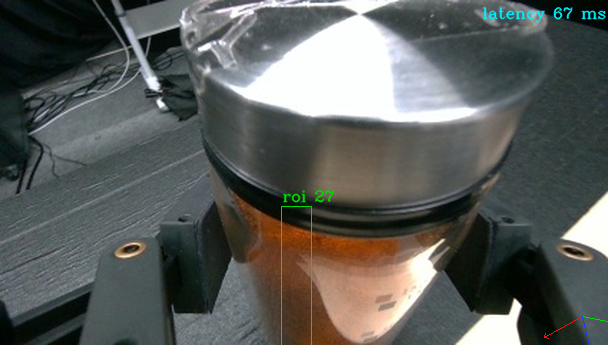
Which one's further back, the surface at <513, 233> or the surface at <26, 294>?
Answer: The surface at <26, 294>
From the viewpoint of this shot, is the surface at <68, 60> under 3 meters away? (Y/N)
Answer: Y
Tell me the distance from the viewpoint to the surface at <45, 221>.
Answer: 0.22 meters
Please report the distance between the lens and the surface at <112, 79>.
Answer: 2.07 meters
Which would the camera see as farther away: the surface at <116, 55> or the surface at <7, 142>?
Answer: The surface at <116, 55>
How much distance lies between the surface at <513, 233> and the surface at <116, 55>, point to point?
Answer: 2.69 meters
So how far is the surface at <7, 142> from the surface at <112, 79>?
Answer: 0.77 meters
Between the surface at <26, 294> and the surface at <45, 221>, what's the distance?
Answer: 0.06 meters
